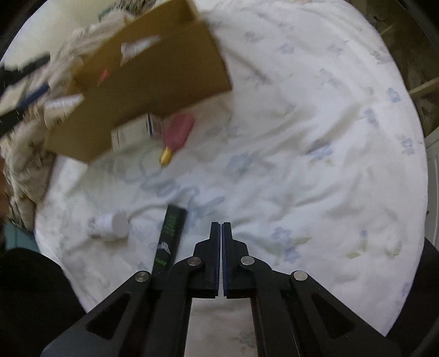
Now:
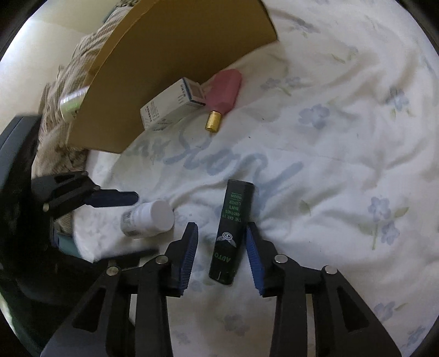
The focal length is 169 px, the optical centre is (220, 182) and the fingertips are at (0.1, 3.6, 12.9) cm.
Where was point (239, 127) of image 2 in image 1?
[184, 164]
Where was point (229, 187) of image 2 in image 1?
[168, 210]
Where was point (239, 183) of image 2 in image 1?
[175, 208]
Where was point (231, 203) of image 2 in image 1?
[169, 221]
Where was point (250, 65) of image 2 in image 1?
[203, 111]
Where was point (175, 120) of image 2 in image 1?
[137, 146]
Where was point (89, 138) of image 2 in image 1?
[63, 146]
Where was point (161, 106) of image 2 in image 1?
[128, 133]
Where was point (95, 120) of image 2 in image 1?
[71, 132]
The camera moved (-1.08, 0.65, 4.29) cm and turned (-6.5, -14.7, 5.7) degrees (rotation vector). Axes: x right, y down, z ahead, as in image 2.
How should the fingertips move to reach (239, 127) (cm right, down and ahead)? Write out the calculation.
In image 1: (184, 164)
Lens distortion: too large to triangulate
Estimated depth ≈ 12.5 cm
Right of the camera ≈ 1.5 cm
Down from the camera ≈ -4.2 cm
Offset = (right, down, depth) - fingertips = (1.5, -4.2, 12.5) - (0.1, 3.6, 12.9) = (1.4, -7.8, -0.4) cm
Is that point where the fingertips would close? no
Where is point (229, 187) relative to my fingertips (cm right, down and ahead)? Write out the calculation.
In image 1: (168, 210)
Lens distortion: too large to triangulate
Estimated depth ≈ 11.3 cm
Right of the camera = (x - centre x) · depth / focal length = (229 - 220) · 11.3 / 169 = 0.6 cm
Down from the camera = (y - centre y) · depth / focal length = (187 - 182) · 11.3 / 169 = 0.3 cm
Offset = (right, down, depth) - fingertips = (0.6, 0.3, 11.3) - (0.1, 3.6, 12.9) = (0.5, -3.3, -1.6) cm
Is that point where the fingertips would close? no
